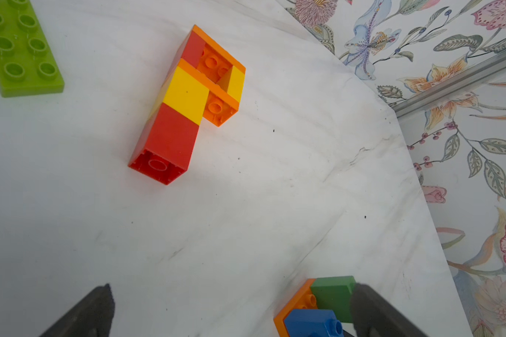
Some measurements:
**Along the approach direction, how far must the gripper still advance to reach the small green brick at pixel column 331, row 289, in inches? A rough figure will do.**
Approx. 3 inches.

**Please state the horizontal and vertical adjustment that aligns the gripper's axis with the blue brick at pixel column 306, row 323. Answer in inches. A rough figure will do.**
To center the blue brick at pixel column 306, row 323 on the tool axis, the gripper moves 2 inches right and 4 inches down.

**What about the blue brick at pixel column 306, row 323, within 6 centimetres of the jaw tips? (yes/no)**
No

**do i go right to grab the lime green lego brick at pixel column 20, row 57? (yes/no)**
No

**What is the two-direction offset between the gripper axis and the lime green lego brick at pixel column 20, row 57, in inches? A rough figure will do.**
The sideways and vertical offset from the gripper's axis to the lime green lego brick at pixel column 20, row 57 is 5 inches left and 3 inches up.

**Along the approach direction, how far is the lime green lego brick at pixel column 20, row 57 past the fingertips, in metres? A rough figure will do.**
The lime green lego brick at pixel column 20, row 57 is 0.09 metres ahead.

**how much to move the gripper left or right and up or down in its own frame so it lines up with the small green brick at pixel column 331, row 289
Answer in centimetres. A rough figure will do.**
The sideways and vertical offset from the gripper's axis to the small green brick at pixel column 331, row 289 is 8 centimetres right and 10 centimetres down.

